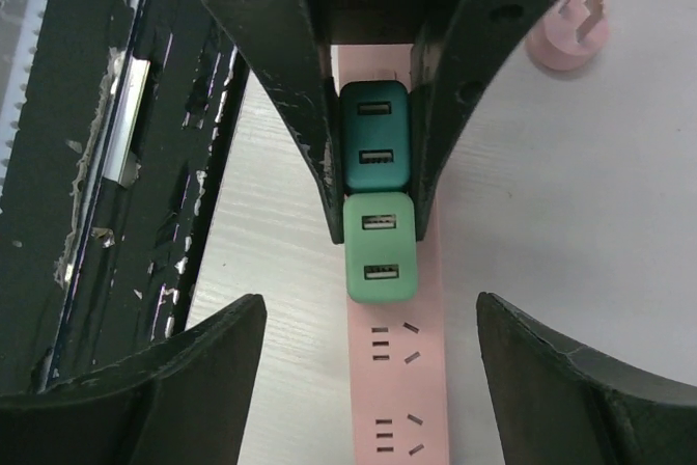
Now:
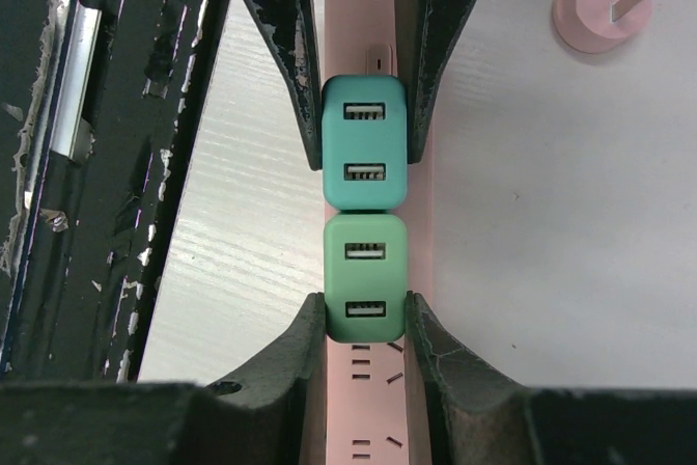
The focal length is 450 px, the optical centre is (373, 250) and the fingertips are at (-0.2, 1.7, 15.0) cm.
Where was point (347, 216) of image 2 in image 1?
[363, 194]
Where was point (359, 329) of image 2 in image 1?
[376, 290]
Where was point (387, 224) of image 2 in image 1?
[396, 199]
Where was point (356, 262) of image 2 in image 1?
[372, 231]
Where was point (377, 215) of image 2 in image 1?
[387, 193]
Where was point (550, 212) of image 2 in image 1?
[541, 208]
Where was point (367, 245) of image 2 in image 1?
[380, 217]
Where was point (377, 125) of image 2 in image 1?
[384, 118]
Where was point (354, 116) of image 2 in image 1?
[366, 113]
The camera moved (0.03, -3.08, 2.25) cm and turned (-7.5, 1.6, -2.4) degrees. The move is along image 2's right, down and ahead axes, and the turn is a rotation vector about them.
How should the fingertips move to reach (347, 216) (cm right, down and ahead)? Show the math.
Match in image 1: (363, 194)
Lens distortion: small
Corrected for the turn = (363, 194) rotated by (7.5, -1.6, 2.4) degrees = (354, 132)
Shift in y = 132 - 216 = -84 px
Pixels from centre = 132 - 250 = -118 px
Depth = (focal length * move down - pixels from centre * move ahead) / shift = (450 * (-3.08) - (-118) * 2.25) / (-84) = (-1386 - (-265.5)) / (-84) = -1120.5 / (-84) = 13.3 cm
Right of the camera = (x - centre x) * depth / focal length = (347 - 373) * 13.3 / 450 = -0.8 cm
Down from the camera = (y - centre y) * depth / focal length = (216 - 250) * 13.3 / 450 = -1.0 cm
From the fingertips = (right, down, depth) - fingertips = (-0.8, -1.0, 13.3) - (-0.2, 1.7, 15.0) = (-0.6, -2.7, -1.7) cm
If I closed now, would that point be between the fingertips? no
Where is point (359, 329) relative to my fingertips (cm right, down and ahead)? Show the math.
Match in image 1: (376, 290)
Lens distortion: small
Corrected for the turn = (376, 290) rotated by (7.5, -1.6, 2.4) degrees = (363, 231)
Shift in y = 231 - 329 = -98 px
Pixels from centre = 231 - 250 = -19 px
Depth = (focal length * move down - pixels from centre * move ahead) / shift = (450 * (-3.08) - (-19) * 2.25) / (-98) = (-1386 - (-42.75)) / (-98) = -1343.25 / (-98) = 13.7 cm
Right of the camera = (x - centre x) * depth / focal length = (359 - 373) * 13.7 / 450 = -0.4 cm
Down from the camera = (y - centre y) * depth / focal length = (329 - 250) * 13.7 / 450 = 2.4 cm
From the fingertips = (right, down, depth) - fingertips = (-0.4, 2.4, 13.7) - (-0.2, 1.7, 15.0) = (-0.2, 0.7, -1.3) cm
If I closed now, would that point be between the fingertips? yes
